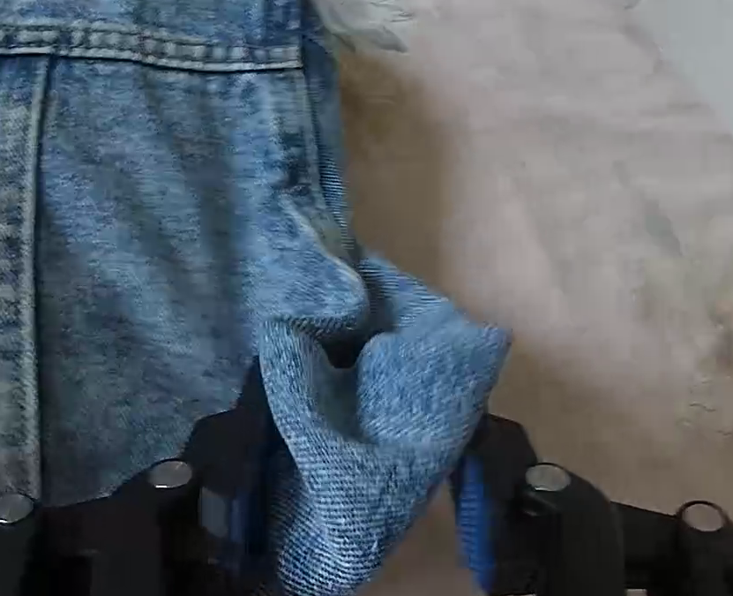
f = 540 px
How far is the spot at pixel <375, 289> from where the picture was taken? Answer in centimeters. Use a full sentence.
In this image, the depth of the spot at pixel <375, 289> is roughly 13.6 cm.
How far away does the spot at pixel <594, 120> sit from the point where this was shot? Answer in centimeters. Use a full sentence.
The distance between the lens and the spot at pixel <594, 120> is 30.2 cm.
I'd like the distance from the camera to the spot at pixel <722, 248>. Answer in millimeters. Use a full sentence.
The spot at pixel <722, 248> is at a depth of 304 mm.
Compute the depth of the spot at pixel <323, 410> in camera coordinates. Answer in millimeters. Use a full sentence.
The camera is separated from the spot at pixel <323, 410> by 98 mm.
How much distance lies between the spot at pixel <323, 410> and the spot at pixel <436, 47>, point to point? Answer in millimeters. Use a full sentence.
The segment joining the spot at pixel <323, 410> and the spot at pixel <436, 47> has a length of 233 mm.
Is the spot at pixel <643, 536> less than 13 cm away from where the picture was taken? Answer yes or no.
Yes.
